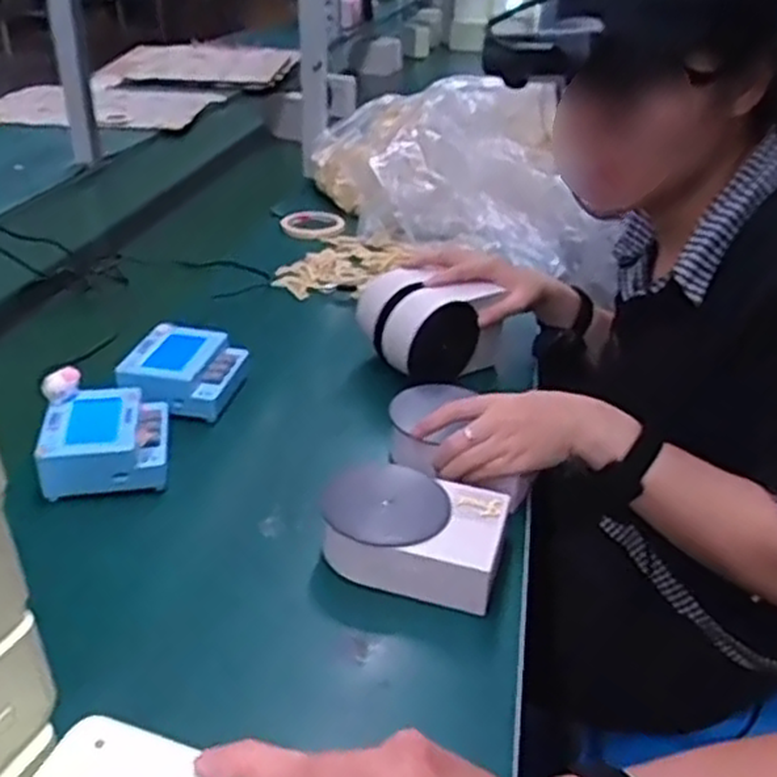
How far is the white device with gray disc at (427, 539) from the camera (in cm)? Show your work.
Opposite edges: (322, 509), (499, 555)
Real size ~ 14.2 cm
Apparent size = sqrt((499 - 322)**2 + (555 - 509)**2) = 183 px
Focal length ~ 810 px
Distance from the camera = focal length * real size / apparent size = 810 * 14.2 / 183 = 62.9 cm
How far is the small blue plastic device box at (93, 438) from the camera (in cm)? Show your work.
Opposite edges: (35, 445), (168, 444)
Real size ~ 11.6 cm
Apparent size = sqrt((168 - 35)**2 + (445 - 444)**2) = 133 px
Distance from the camera = focal length * real size / apparent size = 810 * 11.6 / 133 = 70.6 cm
